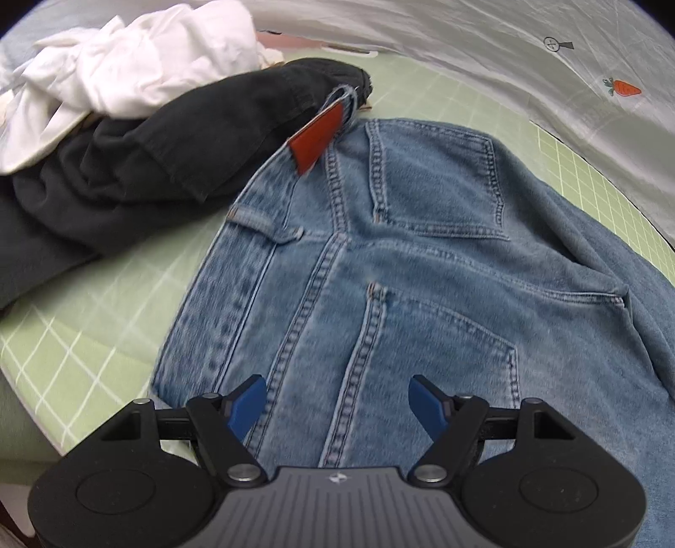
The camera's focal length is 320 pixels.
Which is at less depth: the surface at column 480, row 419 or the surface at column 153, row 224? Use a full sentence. The surface at column 480, row 419 and the surface at column 153, row 224 differ in depth, and the closer of them is the surface at column 480, row 419.
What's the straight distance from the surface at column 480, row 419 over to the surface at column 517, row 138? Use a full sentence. The straight-line distance between the surface at column 480, row 419 and the surface at column 517, row 138 is 45.0 cm.
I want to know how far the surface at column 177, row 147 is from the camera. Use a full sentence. From where the picture was taken, the surface at column 177, row 147 is about 14.5 cm away.
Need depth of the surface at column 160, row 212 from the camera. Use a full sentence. The distance between the lens and the surface at column 160, row 212 is 16.8 cm.
